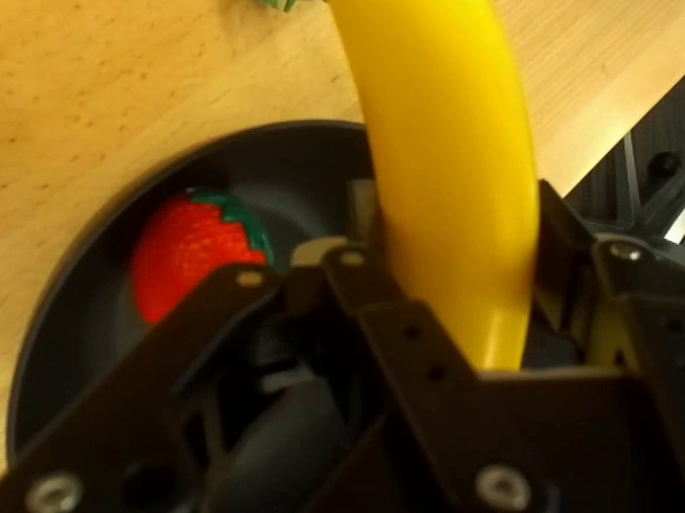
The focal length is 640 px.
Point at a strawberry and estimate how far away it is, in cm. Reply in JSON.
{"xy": [204, 232], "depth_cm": 20.9}
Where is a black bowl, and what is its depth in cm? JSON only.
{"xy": [285, 164], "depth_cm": 24.0}
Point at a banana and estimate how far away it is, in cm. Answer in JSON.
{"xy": [433, 71], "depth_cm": 13.0}
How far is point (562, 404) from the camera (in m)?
0.088
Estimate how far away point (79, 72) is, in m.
0.213
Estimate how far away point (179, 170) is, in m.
0.219
